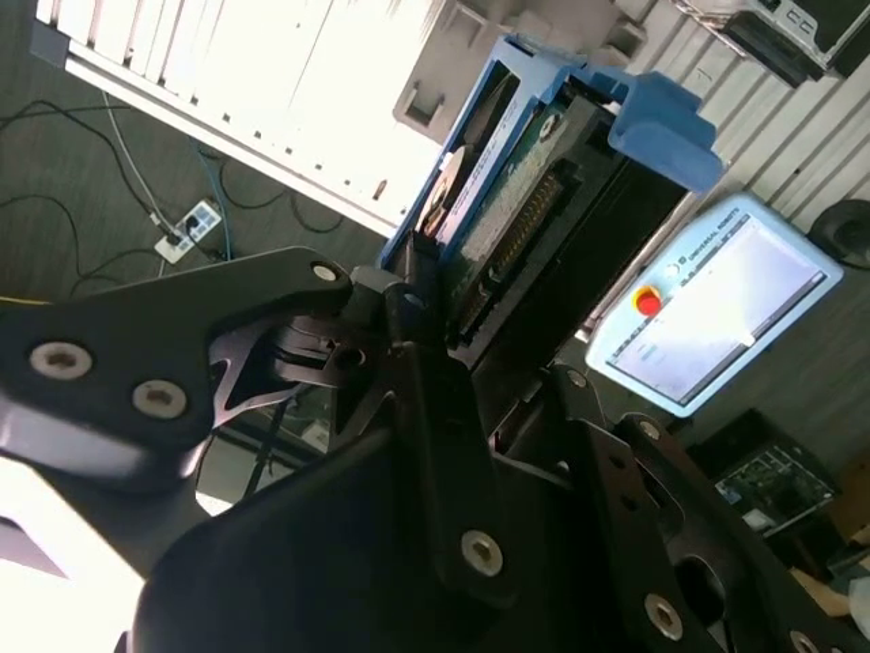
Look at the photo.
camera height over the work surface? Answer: 67.3 centimetres
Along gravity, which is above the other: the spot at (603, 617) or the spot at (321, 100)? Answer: the spot at (603, 617)
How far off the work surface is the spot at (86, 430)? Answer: 62.7 centimetres
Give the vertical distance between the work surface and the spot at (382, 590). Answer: 63.5 centimetres
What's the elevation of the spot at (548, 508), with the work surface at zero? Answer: 61.3 centimetres
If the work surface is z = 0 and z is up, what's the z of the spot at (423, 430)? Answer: 61.3 centimetres
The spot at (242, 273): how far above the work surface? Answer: 58.5 centimetres
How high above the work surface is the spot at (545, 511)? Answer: 61.4 centimetres
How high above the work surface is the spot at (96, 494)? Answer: 62.9 centimetres
